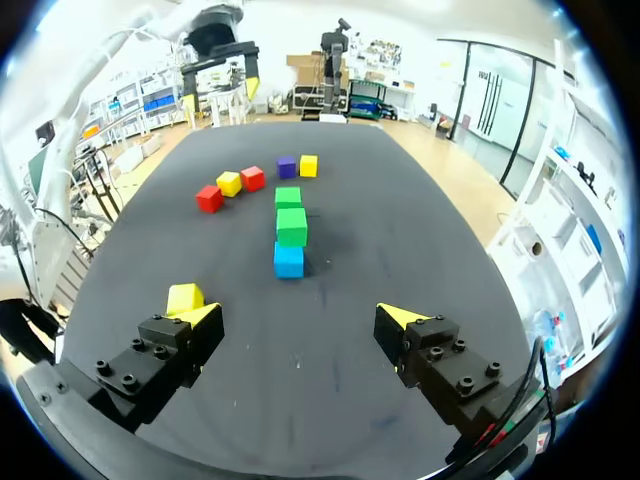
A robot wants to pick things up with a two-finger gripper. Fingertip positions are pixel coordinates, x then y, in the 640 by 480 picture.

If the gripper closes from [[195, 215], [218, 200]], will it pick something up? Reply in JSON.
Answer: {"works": false, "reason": "finger_hits_object"}

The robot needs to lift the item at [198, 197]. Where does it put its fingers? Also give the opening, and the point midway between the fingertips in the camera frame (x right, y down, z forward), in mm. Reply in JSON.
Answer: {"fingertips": [[196, 204], [225, 203]], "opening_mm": 51, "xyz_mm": [-152, -46, 313]}

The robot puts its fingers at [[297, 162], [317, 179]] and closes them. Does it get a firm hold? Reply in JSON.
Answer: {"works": true}

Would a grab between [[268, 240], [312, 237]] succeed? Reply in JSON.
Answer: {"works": true}

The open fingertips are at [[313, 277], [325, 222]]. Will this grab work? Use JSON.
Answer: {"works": false, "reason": "slips"}

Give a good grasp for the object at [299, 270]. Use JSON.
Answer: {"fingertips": [[265, 245], [315, 244]]}

